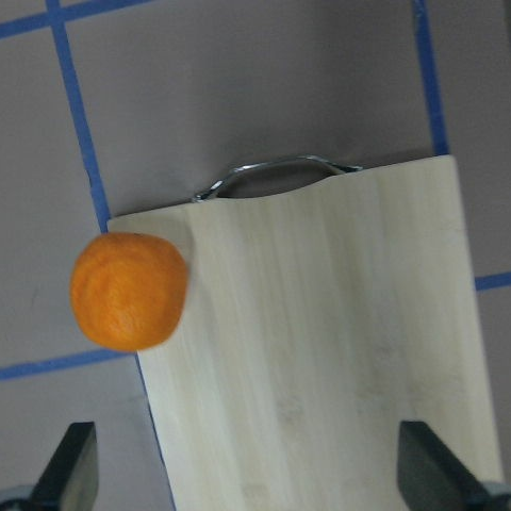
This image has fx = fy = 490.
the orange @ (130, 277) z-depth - 11.1 in
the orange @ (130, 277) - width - 2.7 in
